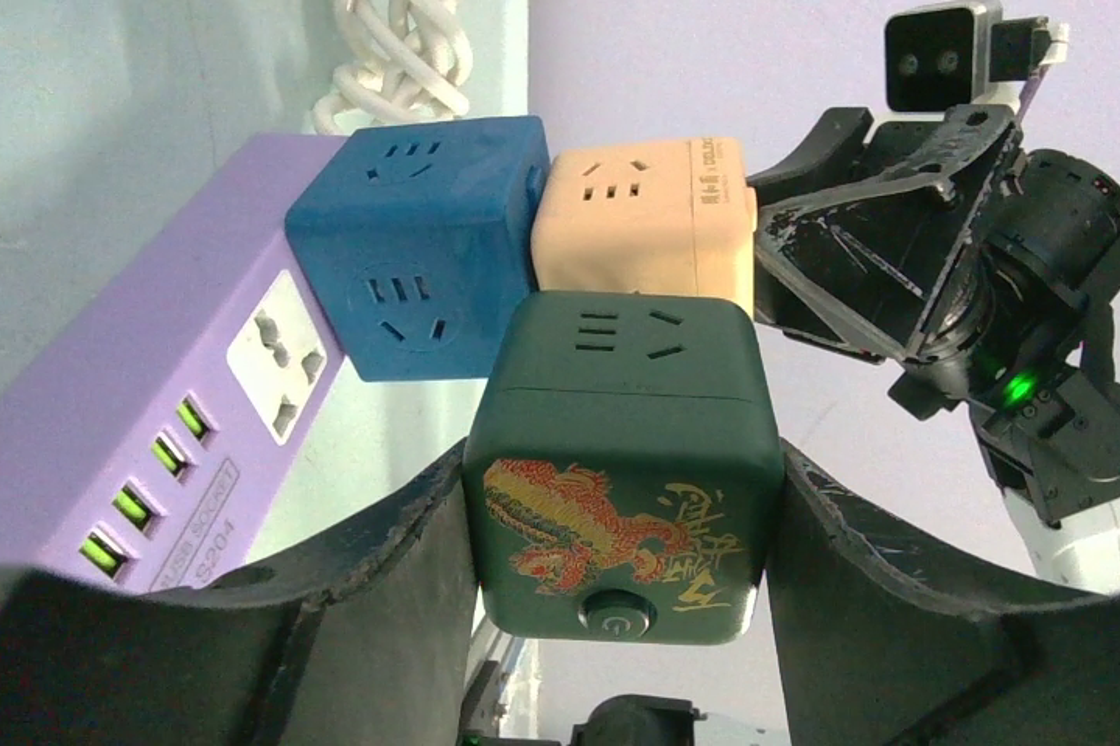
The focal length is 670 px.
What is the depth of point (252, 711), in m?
0.06
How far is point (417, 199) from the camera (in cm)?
17.0
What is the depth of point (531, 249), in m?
0.18
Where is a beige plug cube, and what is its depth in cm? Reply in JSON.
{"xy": [644, 226], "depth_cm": 17.5}
